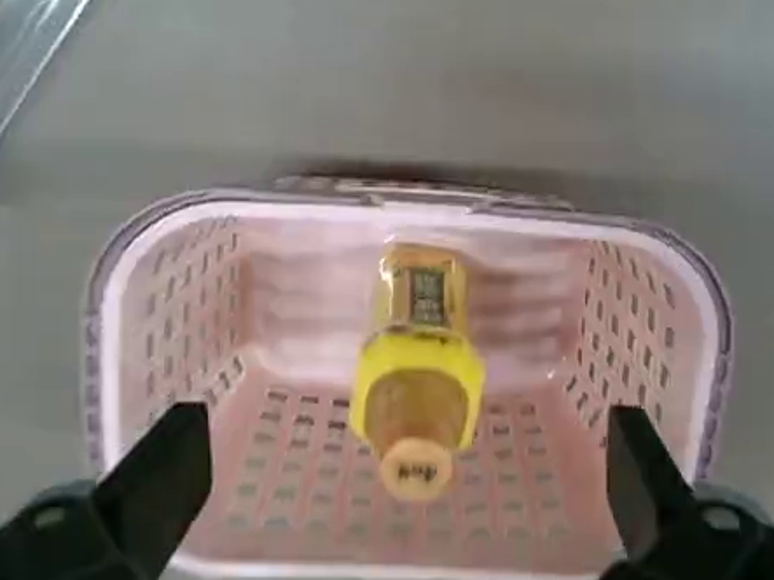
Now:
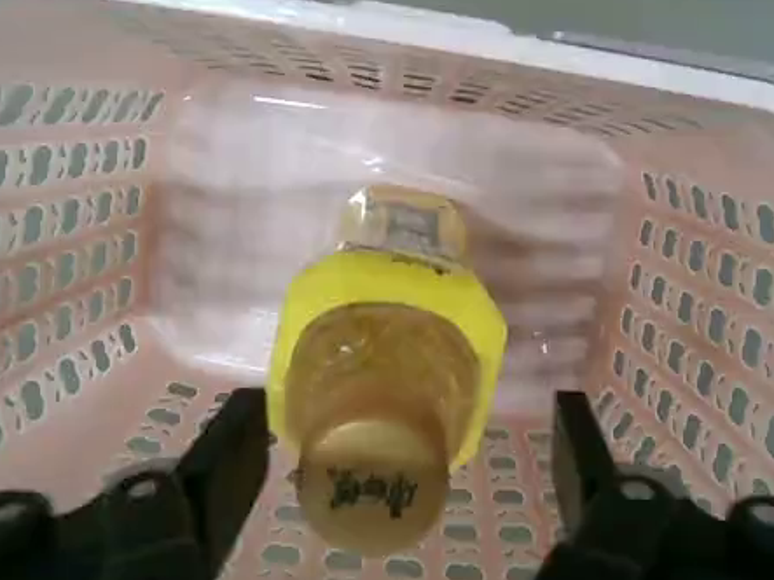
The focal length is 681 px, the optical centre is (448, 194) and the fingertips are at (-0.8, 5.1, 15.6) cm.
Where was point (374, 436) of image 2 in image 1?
[415, 445]
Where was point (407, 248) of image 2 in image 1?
[424, 323]
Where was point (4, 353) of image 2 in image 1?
[180, 391]
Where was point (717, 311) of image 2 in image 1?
[630, 330]
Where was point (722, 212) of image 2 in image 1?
[630, 267]
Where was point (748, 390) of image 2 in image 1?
[646, 385]
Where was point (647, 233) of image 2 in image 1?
[592, 267]
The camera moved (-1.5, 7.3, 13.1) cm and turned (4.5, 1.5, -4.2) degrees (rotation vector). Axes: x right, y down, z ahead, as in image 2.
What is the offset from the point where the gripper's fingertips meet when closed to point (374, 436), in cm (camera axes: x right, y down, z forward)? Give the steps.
In image 1: (415, 445)
Lens distortion: small
Corrected for the turn = (415, 445) rotated by (-4.5, -1.5, 4.2) degrees = (375, 504)
Disparity in y = 504 - 436 = 68 px
Pixels from centre = 504 - 194 = 310 px
Depth = (focal length · move down - pixels from centre · move ahead) / disparity = (681 · 7.3 - 310 · 13.1) / 68 = (4971.3 - 4061) / 68 = 910.3 / 68 = 13.4 cm
Right of the camera = (x - centre x) · depth / focal length = (374 - 448) · 13.4 / 681 = -1.5 cm
Down from the camera = (y - centre y) · depth / focal length = (436 - 194) · 13.4 / 681 = 4.8 cm
Offset = (right, down, depth) - fingertips = (-1.5, 4.8, 13.4) - (-0.8, 5.1, 15.6) = (-0.7, -0.3, -2.2) cm
Between the fingers? yes
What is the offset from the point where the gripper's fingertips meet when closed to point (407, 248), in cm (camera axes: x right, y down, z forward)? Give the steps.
In image 1: (424, 323)
Lens distortion: small
Corrected for the turn = (424, 323) rotated by (-4.5, -1.5, 4.2) degrees = (394, 377)
Disparity in y = 377 - 248 = 129 px
Pixels from centre = 377 - 194 = 183 px
Depth = (focal length · move down - pixels from centre · move ahead) / disparity = (681 · 7.3 - 183 · 13.1) / 129 = (4971.3 - 2397.3) / 129 = 2574 / 129 = 20.0 cm
Right of the camera = (x - centre x) · depth / focal length = (407 - 448) · 20.0 / 681 = -1.2 cm
Down from the camera = (y - centre y) · depth / focal length = (248 - 194) · 20.0 / 681 = 1.6 cm
Offset = (right, down, depth) - fingertips = (-1.2, 1.6, 20.0) - (-0.8, 5.1, 15.6) = (-0.4, -3.5, 4.4) cm
Between the fingers? no
